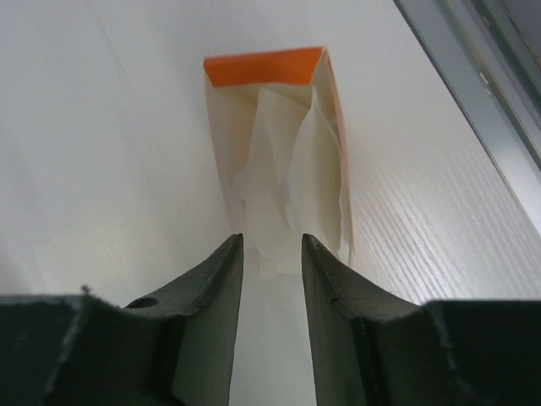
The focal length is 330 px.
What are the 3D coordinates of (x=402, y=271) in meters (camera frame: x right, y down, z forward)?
(0.097, 0.050, 0.248)

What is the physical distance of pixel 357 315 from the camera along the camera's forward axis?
0.199ft

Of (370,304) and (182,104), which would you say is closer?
(370,304)

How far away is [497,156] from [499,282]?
96mm

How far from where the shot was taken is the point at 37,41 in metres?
0.311

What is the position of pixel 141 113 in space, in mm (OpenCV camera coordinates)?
(-117, -80, 289)

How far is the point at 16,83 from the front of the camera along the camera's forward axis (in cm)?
31.6

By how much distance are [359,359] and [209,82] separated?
0.395ft

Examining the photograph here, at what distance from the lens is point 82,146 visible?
30.1 centimetres

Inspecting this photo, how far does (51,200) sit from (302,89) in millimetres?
284

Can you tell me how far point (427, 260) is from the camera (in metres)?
0.245

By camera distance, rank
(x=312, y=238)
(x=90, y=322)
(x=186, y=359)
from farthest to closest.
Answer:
(x=312, y=238), (x=186, y=359), (x=90, y=322)

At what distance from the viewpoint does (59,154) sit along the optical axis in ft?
1.005

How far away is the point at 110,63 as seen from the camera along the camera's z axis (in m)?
0.296

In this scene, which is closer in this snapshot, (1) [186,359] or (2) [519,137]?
(1) [186,359]

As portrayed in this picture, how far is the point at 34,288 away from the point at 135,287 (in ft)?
0.357

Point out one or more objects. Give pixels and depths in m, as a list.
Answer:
- white folded paper coffee filter (278, 169): 0.158 m

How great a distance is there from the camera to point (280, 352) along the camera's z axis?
0.873ft
